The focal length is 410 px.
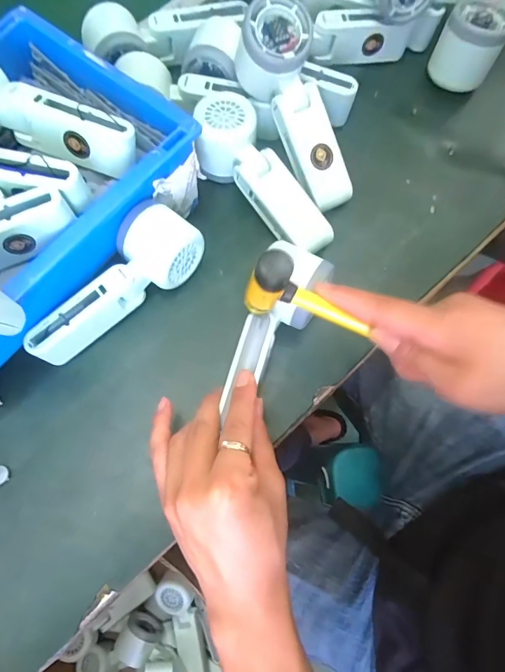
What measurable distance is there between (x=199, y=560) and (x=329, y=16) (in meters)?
0.502

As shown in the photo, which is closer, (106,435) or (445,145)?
(106,435)

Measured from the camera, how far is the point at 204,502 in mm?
234

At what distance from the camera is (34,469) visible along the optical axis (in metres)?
0.317

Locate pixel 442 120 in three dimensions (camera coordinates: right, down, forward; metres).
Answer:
(0.197, -0.221, 0.463)

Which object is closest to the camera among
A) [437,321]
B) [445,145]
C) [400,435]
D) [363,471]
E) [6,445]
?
[437,321]

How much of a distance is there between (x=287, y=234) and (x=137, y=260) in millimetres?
132

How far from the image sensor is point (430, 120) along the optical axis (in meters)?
0.462

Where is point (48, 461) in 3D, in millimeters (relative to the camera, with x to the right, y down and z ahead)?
(-167, 104, 319)

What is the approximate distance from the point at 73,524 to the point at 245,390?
0.577 feet

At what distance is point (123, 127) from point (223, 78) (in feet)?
0.446

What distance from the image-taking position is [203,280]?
0.384m

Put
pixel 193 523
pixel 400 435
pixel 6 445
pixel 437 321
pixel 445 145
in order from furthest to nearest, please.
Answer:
pixel 400 435
pixel 445 145
pixel 6 445
pixel 437 321
pixel 193 523

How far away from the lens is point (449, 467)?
18.42 inches

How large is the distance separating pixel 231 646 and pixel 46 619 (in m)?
0.147

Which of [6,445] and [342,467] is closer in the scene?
[6,445]

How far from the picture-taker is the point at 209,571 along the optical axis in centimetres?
25.0

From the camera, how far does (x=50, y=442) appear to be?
1.057ft

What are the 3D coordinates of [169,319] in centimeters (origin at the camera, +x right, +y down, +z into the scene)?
(-7.6, -1.2, 36.9)

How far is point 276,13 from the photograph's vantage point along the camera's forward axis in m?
0.362

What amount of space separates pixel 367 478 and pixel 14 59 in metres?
0.647

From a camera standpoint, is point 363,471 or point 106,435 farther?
point 363,471

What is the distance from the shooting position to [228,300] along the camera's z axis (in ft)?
1.244
